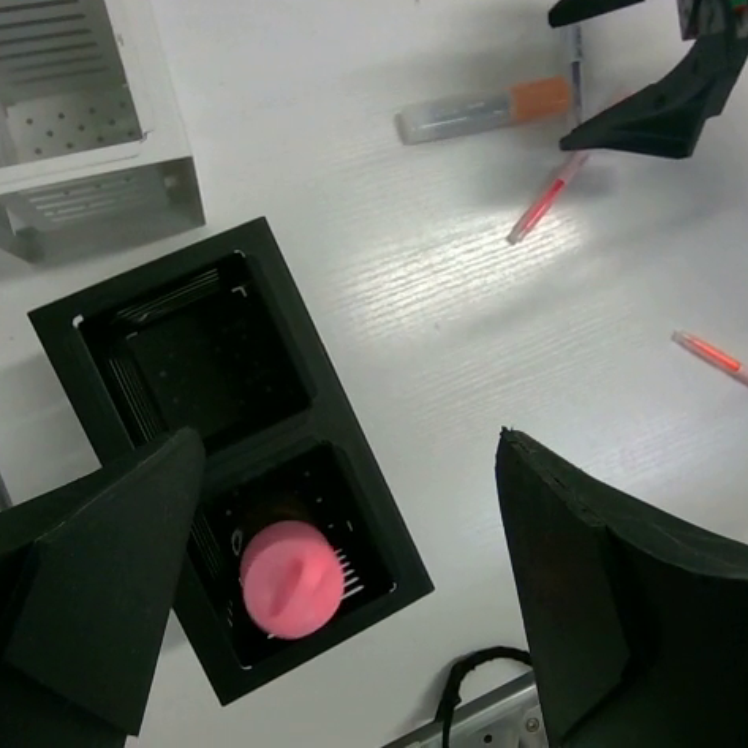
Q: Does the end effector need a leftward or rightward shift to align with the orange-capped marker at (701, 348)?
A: right
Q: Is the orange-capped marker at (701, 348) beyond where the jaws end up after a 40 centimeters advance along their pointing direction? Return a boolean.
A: false
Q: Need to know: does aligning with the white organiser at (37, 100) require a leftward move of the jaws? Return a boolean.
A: true
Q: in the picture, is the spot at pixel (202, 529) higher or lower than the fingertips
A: lower
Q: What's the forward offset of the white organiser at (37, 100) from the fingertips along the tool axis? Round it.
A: 0.26 meters
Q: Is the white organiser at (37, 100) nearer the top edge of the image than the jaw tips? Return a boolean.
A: true
